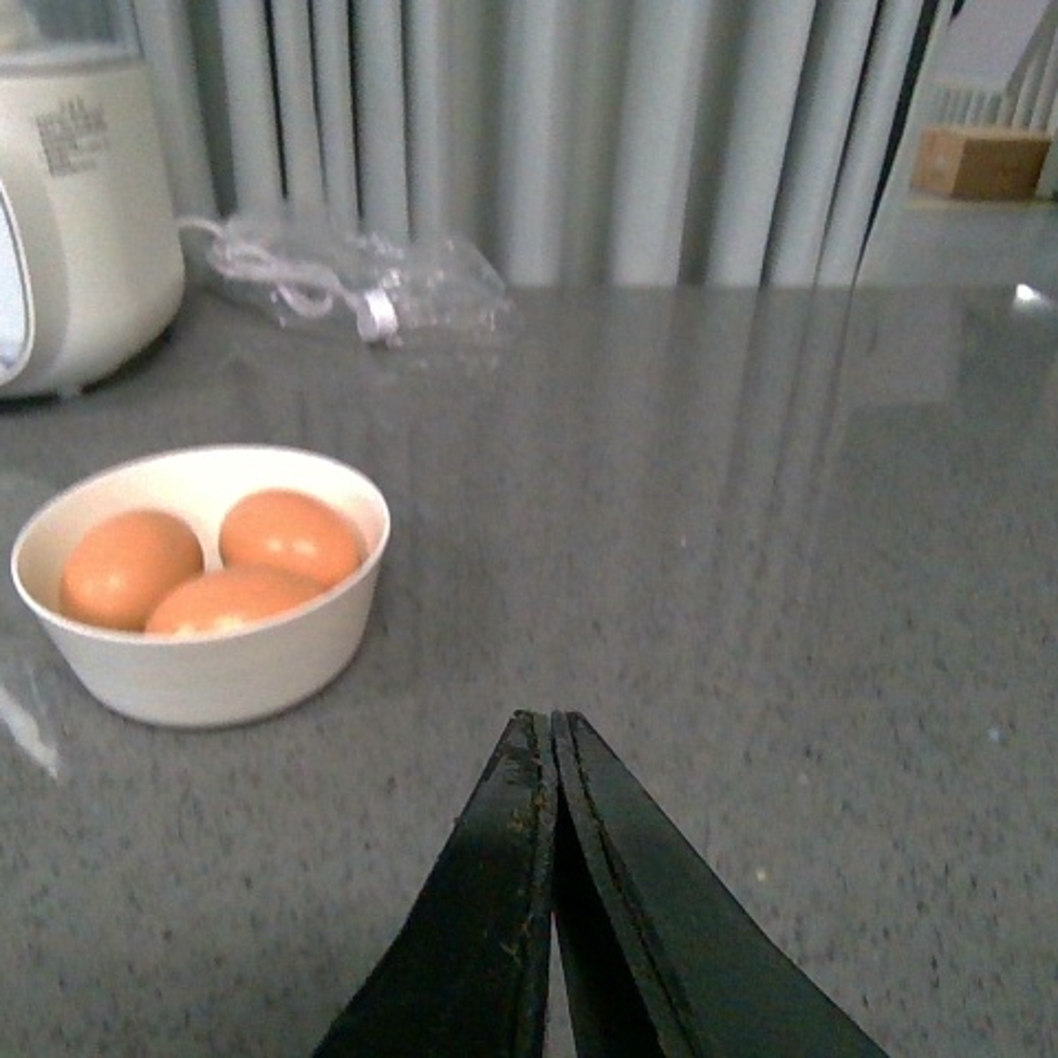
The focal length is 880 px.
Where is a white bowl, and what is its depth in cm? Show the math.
Location: (225, 677)
Edges: (16, 586), (373, 586)
Apparent size = 373 - 16 = 357 px
Physical size ~ 10.4 cm
Distance = focal length * physical size / apparent size = 880 * 10.4 / 357 = 25.6 cm
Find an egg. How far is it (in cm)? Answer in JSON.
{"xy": [128, 563], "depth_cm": 27.6}
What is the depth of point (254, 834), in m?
0.24
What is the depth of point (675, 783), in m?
0.25
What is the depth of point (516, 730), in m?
0.10
